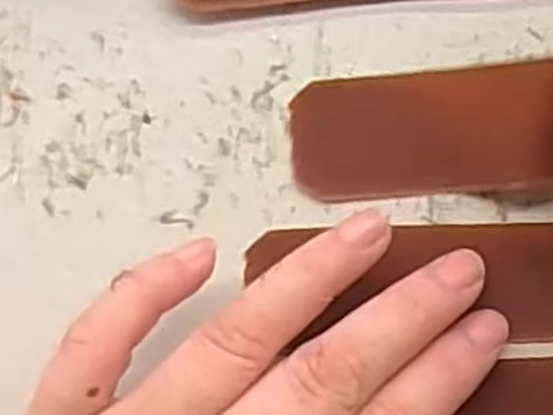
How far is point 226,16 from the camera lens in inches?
9.56

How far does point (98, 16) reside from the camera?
0.246m

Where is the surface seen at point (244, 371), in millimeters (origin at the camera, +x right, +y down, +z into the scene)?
(-7, 37, 204)

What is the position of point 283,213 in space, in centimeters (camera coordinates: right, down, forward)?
(0.2, 0.2, 23.9)

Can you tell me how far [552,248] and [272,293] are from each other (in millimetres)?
79

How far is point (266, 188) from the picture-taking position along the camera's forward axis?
0.240 metres

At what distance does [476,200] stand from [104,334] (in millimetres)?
102

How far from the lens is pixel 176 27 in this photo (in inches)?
9.58

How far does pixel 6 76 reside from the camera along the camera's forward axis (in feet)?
0.805

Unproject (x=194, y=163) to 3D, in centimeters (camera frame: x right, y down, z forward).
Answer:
(-2.1, -1.2, 24.1)

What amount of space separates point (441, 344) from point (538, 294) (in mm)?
35

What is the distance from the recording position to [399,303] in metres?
0.216

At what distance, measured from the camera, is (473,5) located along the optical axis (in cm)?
24.0

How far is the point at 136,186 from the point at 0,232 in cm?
3.7

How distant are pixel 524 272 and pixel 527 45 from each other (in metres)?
0.061

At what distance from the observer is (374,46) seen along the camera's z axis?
24.1 centimetres

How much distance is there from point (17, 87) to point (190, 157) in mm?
49

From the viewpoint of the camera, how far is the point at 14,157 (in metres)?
0.243

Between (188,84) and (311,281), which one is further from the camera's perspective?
(188,84)

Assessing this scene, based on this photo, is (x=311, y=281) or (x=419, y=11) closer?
(x=311, y=281)
